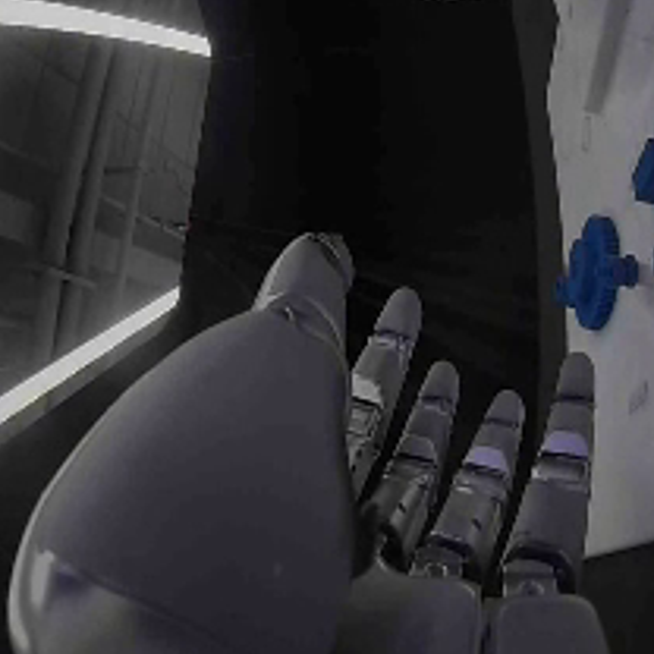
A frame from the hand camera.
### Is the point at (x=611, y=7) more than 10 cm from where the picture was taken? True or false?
true

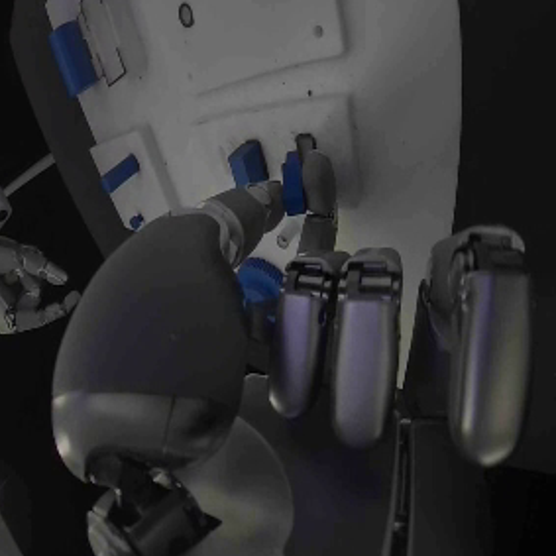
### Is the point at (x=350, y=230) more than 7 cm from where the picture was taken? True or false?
true

